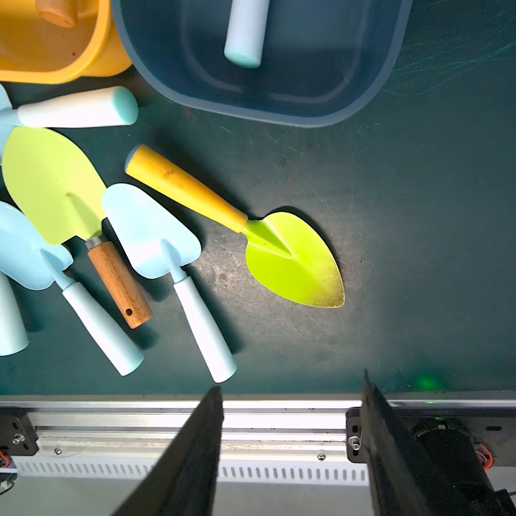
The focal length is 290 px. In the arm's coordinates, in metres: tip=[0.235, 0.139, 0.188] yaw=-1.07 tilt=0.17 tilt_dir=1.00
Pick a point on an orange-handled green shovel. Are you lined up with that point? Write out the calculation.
Orange-handled green shovel: at (290, 260)
Going straight down, the gripper lands at: (309, 239)
Gap right in the picture ≈ -0.016 m
Gap up in the picture ≈ -0.020 m
Picture right, in the arm's axes = (cos(yaw), sin(yaw)) = (cos(-1.07), sin(-1.07)) = (0.480, -0.877)
Picture up, in the arm's axes = (-sin(yaw), cos(yaw)) = (0.877, 0.480)
Move = gap right × picture right + gap up × picture up = -0.016 × (0.480, -0.877) + (-0.020) × (0.877, 0.480) = (-0.025, 0.004) m
New position = tip + move = (0.235, 0.139) + (-0.025, 0.004) = (0.210, 0.143) m
Distance to move = √((-0.025)² + 0.004²) = 0.025 m
Lined up (within 0.02 m)? 0.025 ≥ 0.02, so no
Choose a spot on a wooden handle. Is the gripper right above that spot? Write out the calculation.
Wooden handle: at (150, 167)
Going straight down, the gripper lands at: (309, 239)
Gap right in the picture ≈ -0.122 m
Gap up in the picture ≈ 0.060 m
Picture right, in the arm's axes = (cos(yaw), sin(yaw)) = (cos(-1.07), sin(-1.07)) = (0.480, -0.877)
Picture up, in the arm's axes = (-sin(yaw), cos(yaw)) = (0.877, 0.480)
Move = gap right × picture right + gap up × picture up = -0.122 × (0.480, -0.877) + 0.060 × (0.877, 0.480) = (-0.006, 0.136) m
New position = tip + move = (0.235, 0.139) + (-0.006, 0.136) = (0.229, 0.275) m
Distance to move = √((-0.006)² + 0.136²) = 0.136 m
Lined up (within 0.02 m)? 0.136 ≥ 0.02, so no
